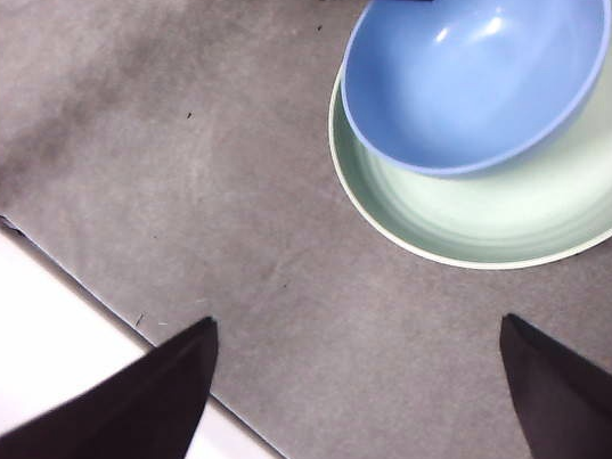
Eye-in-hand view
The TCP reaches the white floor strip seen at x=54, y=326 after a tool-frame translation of 22.8 cm to the left, 14.9 cm down and 22.4 cm forward.
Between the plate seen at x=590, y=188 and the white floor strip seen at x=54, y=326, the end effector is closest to the plate.
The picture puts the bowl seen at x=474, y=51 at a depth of 30.6 cm.
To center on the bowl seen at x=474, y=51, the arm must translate right.
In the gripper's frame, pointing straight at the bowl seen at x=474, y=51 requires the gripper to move up.
